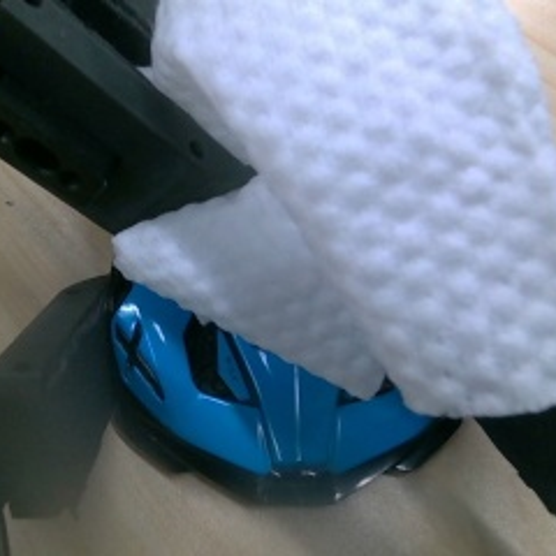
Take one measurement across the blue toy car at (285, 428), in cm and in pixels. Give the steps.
Physical span: about 4.5 cm
Edge pixels: (119, 363), (388, 469)
Apparent span = sqrt((388 - 119)^2 + (469 - 363)^2) = 289 px
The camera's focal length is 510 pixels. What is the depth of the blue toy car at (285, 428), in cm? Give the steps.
Distance from the camera = focal length * physical span / apparent span = 510 * 4.5 / 289 = 7.9 cm
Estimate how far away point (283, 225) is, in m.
0.067
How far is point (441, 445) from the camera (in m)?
0.091
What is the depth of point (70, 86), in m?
0.062
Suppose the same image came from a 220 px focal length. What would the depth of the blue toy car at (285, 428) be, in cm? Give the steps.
Distance from the camera = focal length * physical span / apparent span = 220 * 4.5 / 289 = 3.4 cm
